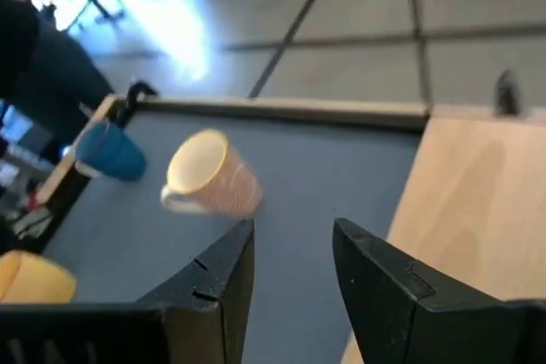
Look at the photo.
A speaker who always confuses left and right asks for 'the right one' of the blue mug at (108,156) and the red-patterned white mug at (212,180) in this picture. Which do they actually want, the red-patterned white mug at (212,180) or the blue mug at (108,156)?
the blue mug
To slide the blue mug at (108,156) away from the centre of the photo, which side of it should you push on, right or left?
right
